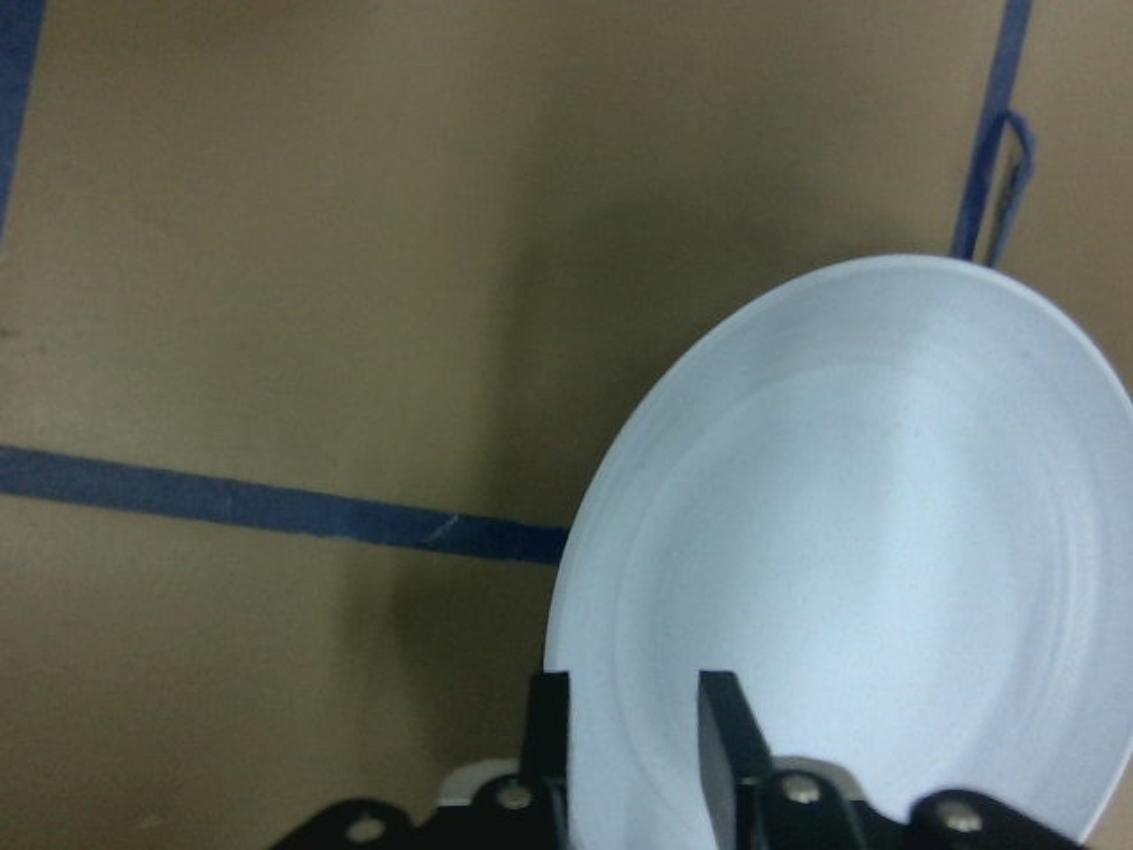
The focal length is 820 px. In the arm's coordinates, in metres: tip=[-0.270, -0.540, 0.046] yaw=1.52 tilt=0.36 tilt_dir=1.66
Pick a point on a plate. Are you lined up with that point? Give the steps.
Plate: pixel (863, 509)
Spot straight below the gripper: (574, 664)
Error right in the image ~ 0.092 m
Error up in the image ~ 0.029 m
Image right, in the arm's axes = (cos(yaw), sin(yaw)) = (cos(1.52), sin(1.52)) = (0.051, 0.999)
Image up, in the arm's axes = (-sin(yaw), cos(yaw)) = (-0.999, 0.051)
Move = error right * image right + error up * image up = 0.092 * (0.051, 0.999) + 0.029 * (-0.999, 0.051) = (-0.024, 0.093) m
New position = tip + move = (-0.270, -0.540) + (-0.024, 0.093) = (-0.294, -0.447) m
Distance to move = sqrt((-0.024)**2 + 0.093**2) = 0.096 m
Lined up (within 0.02 m)? 0.096 >= 0.02, so no
